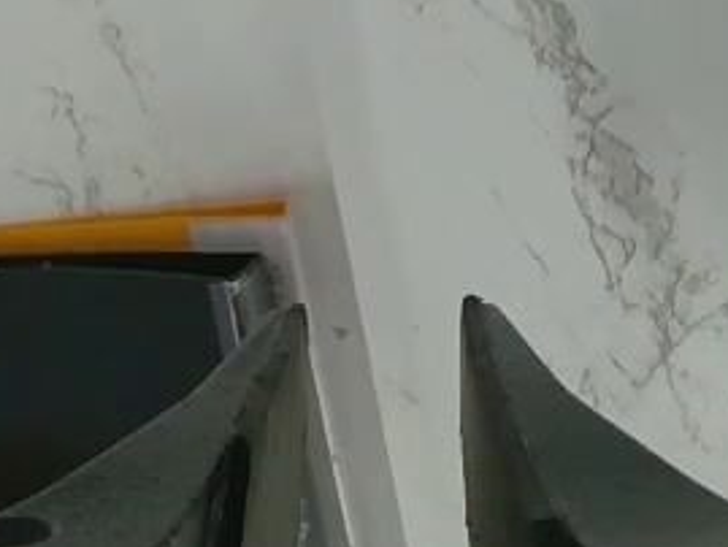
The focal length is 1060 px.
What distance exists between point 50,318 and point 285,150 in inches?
3.04

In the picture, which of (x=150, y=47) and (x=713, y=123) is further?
(x=150, y=47)

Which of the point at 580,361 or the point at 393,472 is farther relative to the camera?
the point at 393,472

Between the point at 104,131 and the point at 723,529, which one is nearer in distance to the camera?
the point at 723,529

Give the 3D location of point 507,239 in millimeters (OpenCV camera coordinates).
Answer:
(31, -8, 229)

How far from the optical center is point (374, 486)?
266 millimetres

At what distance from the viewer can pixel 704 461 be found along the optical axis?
22.0cm

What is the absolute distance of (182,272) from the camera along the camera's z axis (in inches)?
9.25

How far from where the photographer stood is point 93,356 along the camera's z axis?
0.871 ft

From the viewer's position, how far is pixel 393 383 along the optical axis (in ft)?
0.838

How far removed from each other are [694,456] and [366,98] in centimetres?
10.4

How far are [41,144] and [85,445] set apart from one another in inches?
3.26

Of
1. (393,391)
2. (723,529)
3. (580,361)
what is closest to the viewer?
(723,529)

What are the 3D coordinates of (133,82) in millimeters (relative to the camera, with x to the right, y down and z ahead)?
(-59, -49, 270)

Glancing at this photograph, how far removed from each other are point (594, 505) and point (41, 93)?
241 millimetres

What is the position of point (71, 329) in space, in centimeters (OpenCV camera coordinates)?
(-7.3, 1.4, 26.9)

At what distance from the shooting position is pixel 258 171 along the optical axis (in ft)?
0.846

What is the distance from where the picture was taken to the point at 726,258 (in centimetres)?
20.5

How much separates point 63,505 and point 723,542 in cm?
4.9

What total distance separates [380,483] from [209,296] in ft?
0.230

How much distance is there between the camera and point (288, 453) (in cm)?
12.2

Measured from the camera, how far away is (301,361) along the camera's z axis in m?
0.133

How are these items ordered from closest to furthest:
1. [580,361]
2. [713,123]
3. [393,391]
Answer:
[713,123], [580,361], [393,391]
